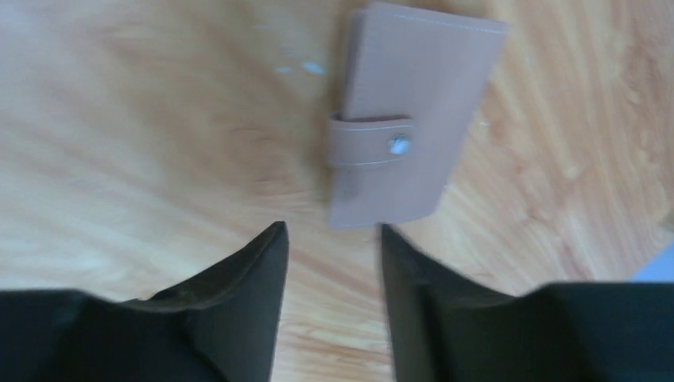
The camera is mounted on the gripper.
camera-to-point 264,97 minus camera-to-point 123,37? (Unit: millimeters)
Around 30 mm

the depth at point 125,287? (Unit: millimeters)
Around 166 mm

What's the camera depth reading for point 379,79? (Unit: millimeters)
Around 148 mm

